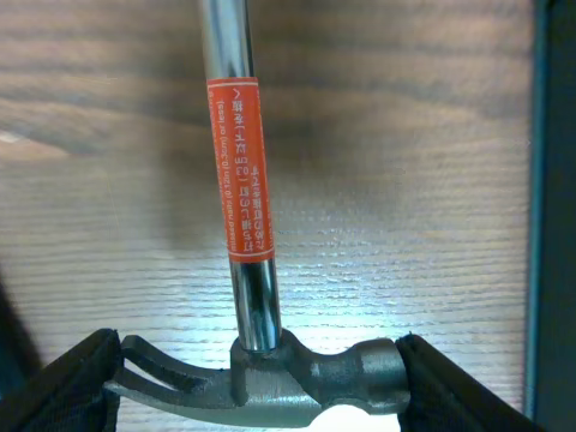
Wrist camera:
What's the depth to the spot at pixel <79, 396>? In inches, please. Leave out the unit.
2.4
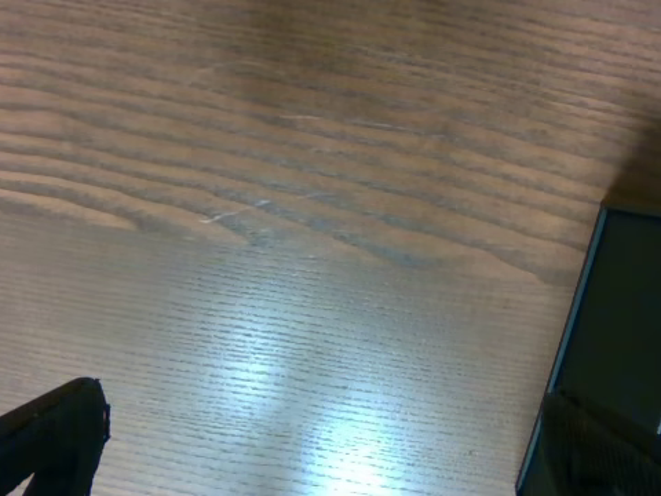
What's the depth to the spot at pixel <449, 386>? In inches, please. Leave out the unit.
10.3
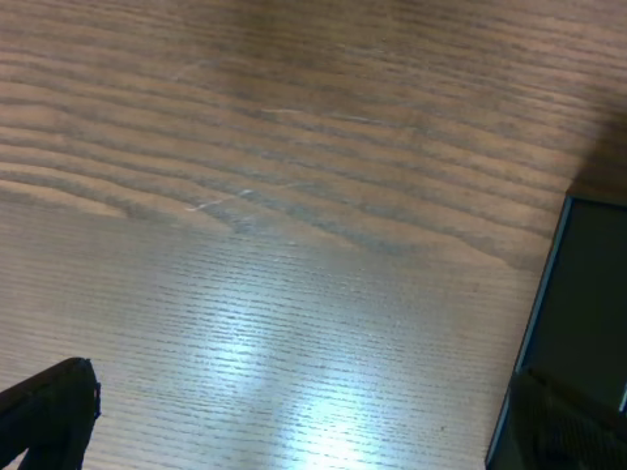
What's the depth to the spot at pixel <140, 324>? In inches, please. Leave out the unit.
10.0
